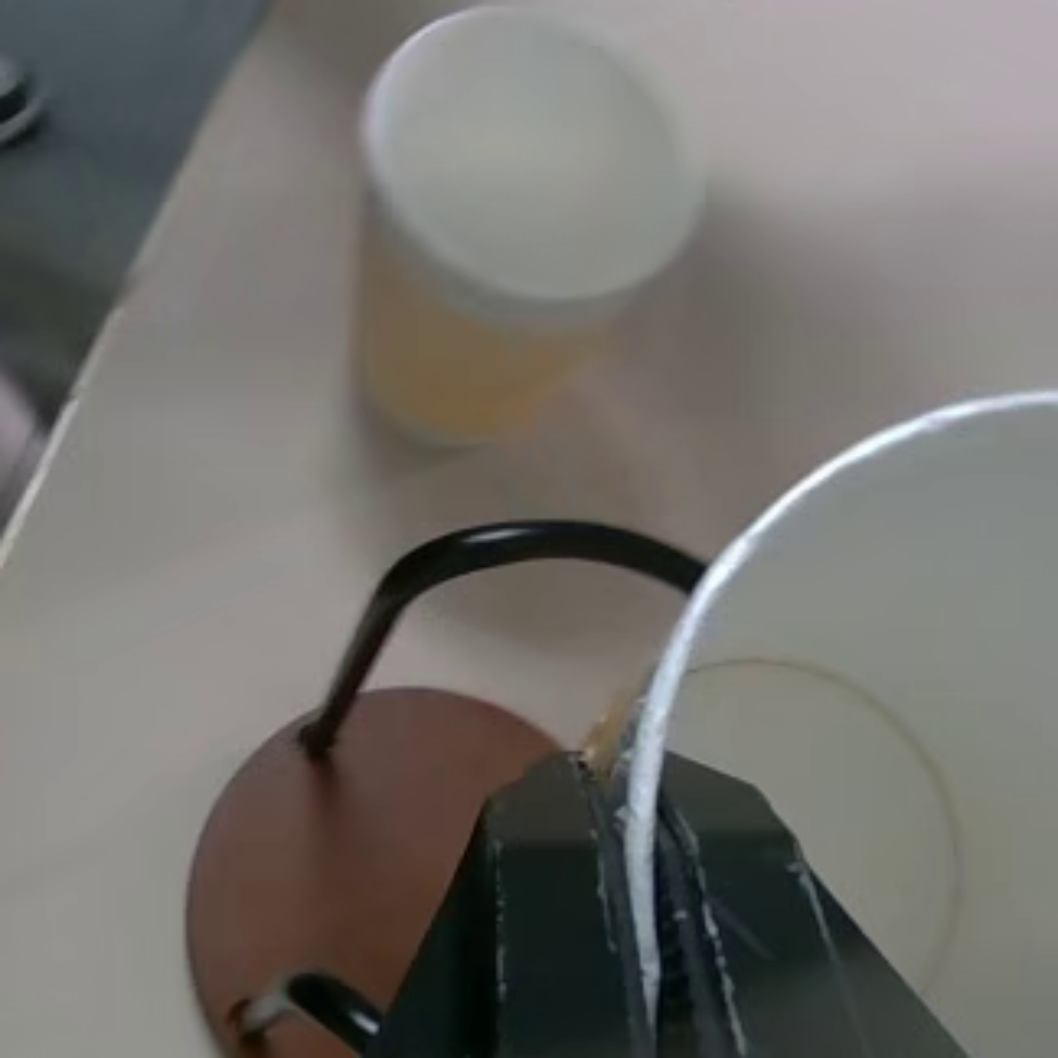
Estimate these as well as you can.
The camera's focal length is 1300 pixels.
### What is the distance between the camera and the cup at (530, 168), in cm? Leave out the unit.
27.4

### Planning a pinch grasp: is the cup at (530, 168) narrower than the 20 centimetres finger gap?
yes

